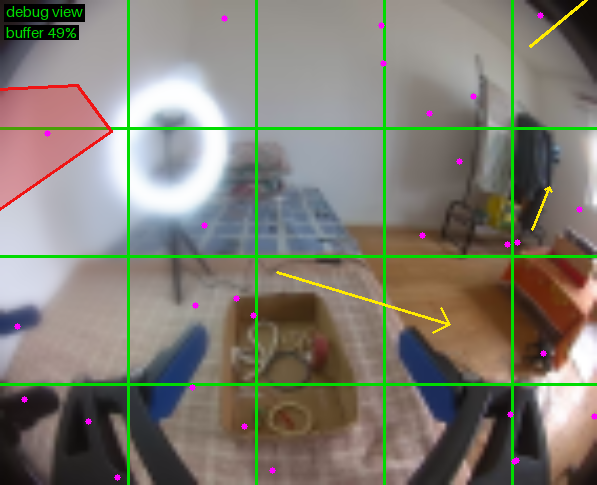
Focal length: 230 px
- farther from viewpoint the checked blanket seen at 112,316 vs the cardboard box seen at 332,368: the checked blanket
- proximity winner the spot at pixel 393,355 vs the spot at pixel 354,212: the spot at pixel 393,355
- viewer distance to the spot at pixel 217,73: 1161 millimeters
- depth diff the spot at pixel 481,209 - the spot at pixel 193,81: 394 millimeters
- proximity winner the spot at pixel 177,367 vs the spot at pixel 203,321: the spot at pixel 177,367
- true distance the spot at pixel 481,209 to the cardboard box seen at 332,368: 2084 millimeters
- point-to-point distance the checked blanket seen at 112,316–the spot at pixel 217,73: 1662 millimeters
